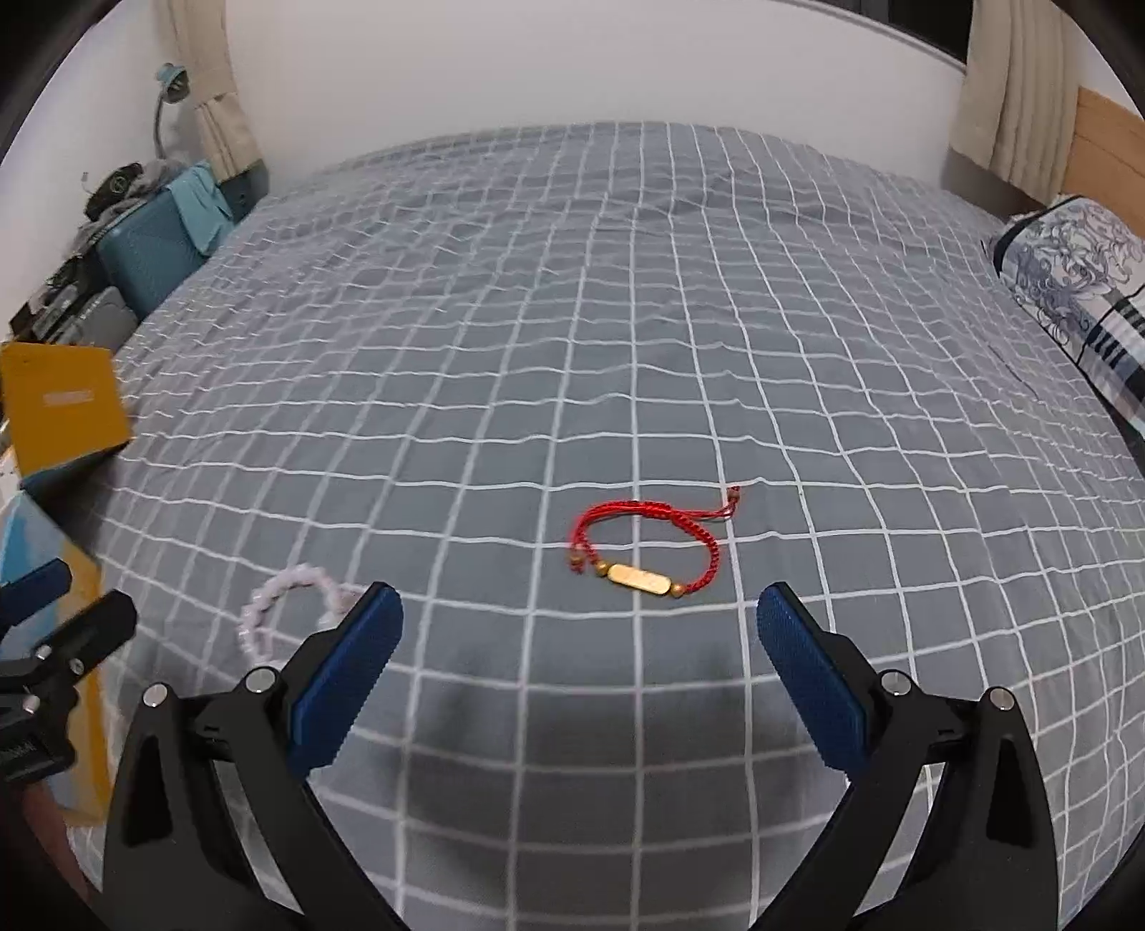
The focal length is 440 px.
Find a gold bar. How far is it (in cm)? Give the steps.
Location: (653, 583)
Endpoints: (608, 570), (670, 588)
Size in the image = sqrt((670 - 608)**2 + (588 - 570)**2) = 65 px
True size ~ 3.0 cm
Distance from the camera = focal length * true size / size in the image = 440 * 3.0 / 65 = 20.3 cm
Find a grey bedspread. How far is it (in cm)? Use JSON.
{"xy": [443, 347], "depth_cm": 35.0}
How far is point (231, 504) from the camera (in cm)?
23.6
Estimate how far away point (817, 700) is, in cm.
7.1
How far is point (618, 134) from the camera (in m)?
0.660
